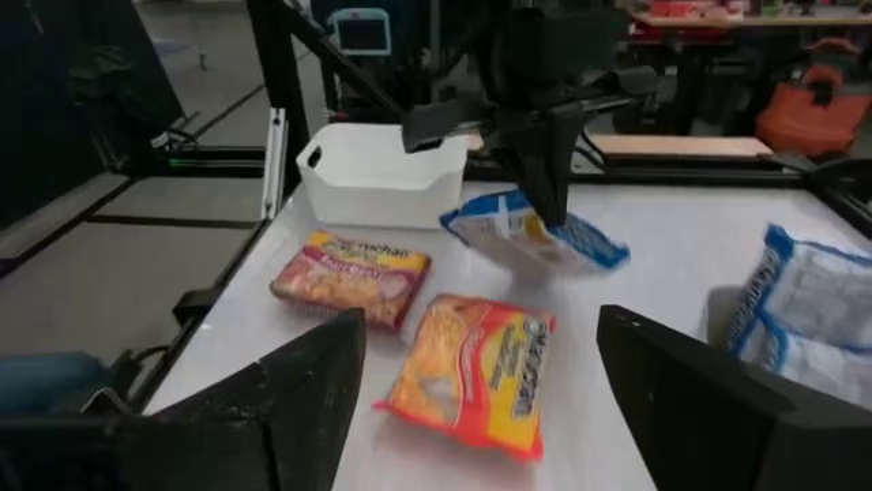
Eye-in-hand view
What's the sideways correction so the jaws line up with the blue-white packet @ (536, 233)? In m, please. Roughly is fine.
Right 0.07 m

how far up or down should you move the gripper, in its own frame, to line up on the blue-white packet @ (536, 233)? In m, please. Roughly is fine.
Down 0.06 m

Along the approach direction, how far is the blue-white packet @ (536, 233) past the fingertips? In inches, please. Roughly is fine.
Around 9 in

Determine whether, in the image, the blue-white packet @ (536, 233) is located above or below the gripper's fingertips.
Above

